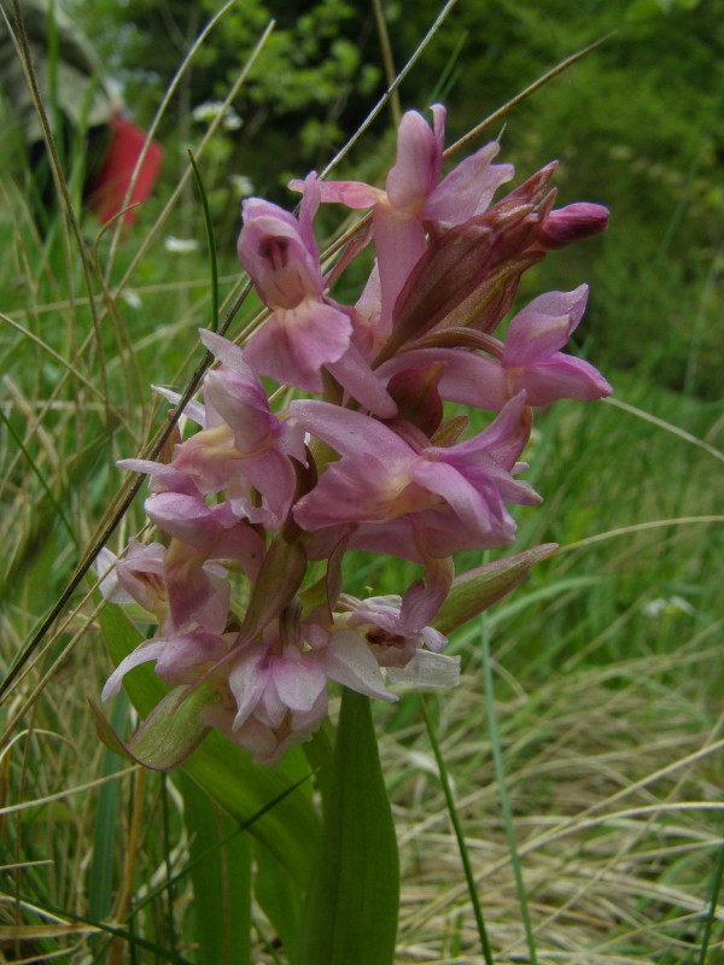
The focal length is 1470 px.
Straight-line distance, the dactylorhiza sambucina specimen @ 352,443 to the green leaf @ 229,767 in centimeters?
4.5
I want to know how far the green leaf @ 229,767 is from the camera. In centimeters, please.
17.7
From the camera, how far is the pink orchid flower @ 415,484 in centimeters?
15.8
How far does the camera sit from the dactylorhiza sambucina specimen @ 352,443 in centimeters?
15.9
